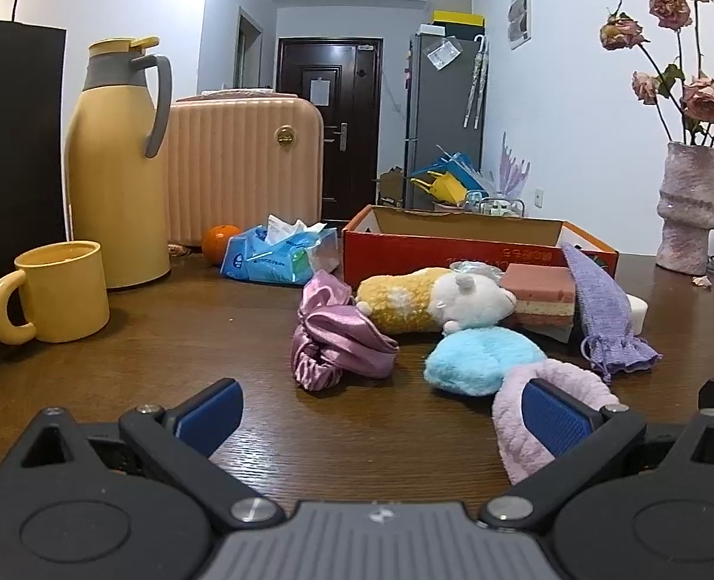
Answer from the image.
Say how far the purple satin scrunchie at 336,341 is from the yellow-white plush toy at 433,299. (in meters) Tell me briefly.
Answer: Just about 0.096 m.
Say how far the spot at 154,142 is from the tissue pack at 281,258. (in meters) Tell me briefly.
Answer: Just about 0.209 m.
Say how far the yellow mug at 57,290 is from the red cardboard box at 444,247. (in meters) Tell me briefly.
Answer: Just about 0.400 m.
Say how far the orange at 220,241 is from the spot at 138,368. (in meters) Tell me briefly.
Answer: Just about 0.292 m.
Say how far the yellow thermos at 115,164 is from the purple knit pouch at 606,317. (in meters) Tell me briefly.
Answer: Just about 0.535 m.
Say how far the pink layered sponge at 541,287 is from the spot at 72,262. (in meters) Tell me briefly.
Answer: Just about 0.419 m.
